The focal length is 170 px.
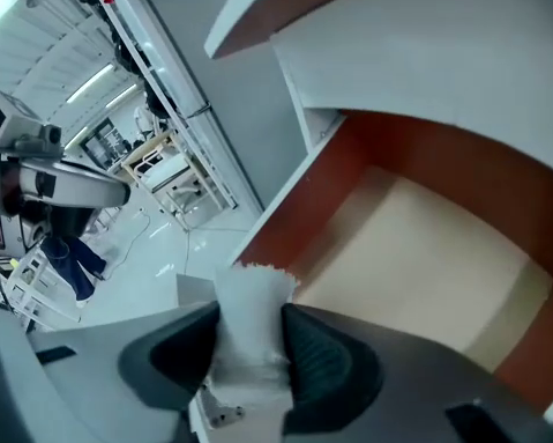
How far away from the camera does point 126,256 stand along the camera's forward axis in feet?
4.675

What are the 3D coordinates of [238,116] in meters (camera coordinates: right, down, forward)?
(-0.115, -0.337, 0.495)

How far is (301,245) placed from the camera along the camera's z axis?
0.259 m

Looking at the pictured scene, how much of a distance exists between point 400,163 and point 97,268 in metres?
2.498

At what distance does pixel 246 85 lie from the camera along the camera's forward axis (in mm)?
454

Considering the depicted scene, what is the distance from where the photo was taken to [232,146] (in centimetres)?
53.8

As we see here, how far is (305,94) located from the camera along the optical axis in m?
0.142

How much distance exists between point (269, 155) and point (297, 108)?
1.573ft

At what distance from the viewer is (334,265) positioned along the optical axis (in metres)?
0.228

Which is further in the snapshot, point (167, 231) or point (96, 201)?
point (167, 231)

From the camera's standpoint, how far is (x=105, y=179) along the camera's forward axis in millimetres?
112

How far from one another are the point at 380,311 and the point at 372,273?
4.4 centimetres

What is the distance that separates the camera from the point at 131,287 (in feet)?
3.730

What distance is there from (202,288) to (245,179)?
489mm

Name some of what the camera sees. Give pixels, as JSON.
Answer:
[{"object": "open desk drawer", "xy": [438, 268]}]

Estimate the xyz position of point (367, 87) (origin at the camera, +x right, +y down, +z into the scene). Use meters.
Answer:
(0.062, -0.086, 0.092)

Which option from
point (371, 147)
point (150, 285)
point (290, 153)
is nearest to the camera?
point (371, 147)

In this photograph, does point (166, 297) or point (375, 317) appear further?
point (166, 297)
